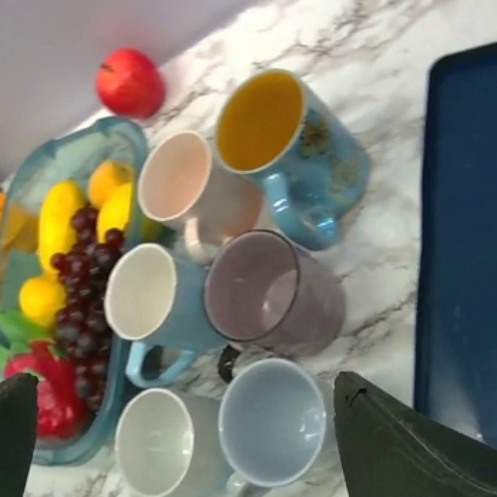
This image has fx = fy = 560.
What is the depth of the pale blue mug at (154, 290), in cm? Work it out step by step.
Real size ≈ 12.1 cm
Opposite edges: (138, 245), (182, 370)
Apparent size = √((182 − 138)² + (370 − 245)²) = 133 px
Distance = focal length × real size ÷ apparent size = 560 × 12.1 ÷ 133 = 50.9 cm
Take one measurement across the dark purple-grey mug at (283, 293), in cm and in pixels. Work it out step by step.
Real size ≈ 11.3 cm
Opposite edges: (207, 277), (344, 306)
Apparent size = √((344 − 207)² + (306 − 277)²) = 140 px
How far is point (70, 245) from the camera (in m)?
0.673
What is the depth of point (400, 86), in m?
0.482
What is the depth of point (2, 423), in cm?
12.2
